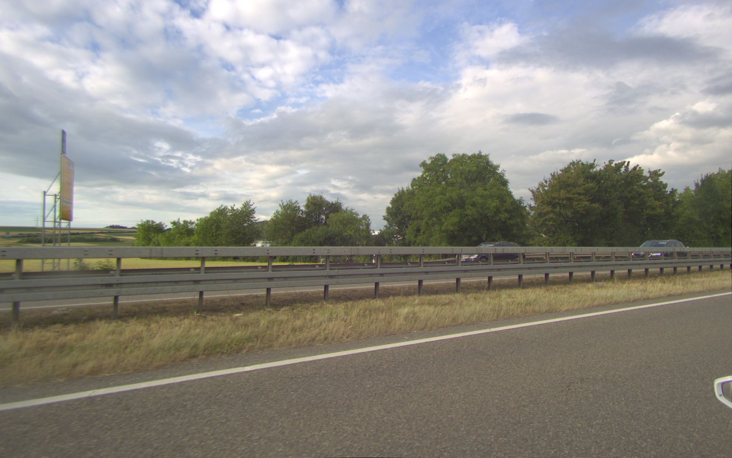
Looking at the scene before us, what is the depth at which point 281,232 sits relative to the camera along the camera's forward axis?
65.8m

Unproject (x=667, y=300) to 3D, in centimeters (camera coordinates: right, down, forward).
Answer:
(696, 154, 875)

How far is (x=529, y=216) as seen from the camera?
3344 cm

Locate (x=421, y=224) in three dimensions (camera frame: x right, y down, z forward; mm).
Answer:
(5344, -707, 37740)

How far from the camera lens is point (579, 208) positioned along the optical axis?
109 ft

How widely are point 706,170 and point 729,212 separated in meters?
6.91

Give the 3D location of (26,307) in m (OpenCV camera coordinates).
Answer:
(-6.13, 1.31, 6.71)

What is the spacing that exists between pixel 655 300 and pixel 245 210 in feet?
210

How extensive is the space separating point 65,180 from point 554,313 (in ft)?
62.6

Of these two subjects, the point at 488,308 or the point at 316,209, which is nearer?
the point at 488,308

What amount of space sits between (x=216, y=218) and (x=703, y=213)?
7423 cm

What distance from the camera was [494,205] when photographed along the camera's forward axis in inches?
1337

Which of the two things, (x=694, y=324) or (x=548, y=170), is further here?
(x=548, y=170)

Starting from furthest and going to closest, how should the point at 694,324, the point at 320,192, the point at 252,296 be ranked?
1. the point at 320,192
2. the point at 252,296
3. the point at 694,324

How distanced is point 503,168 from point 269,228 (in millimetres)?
42598

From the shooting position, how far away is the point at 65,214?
52.3 feet

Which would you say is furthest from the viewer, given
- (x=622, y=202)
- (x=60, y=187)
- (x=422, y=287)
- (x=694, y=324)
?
(x=622, y=202)

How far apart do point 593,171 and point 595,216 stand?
424 centimetres

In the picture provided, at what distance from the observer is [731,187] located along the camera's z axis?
1914 inches

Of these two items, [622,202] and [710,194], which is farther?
[710,194]

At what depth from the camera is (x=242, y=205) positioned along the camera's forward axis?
67123mm

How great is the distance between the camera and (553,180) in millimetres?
31932

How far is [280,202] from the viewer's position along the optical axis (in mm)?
68572
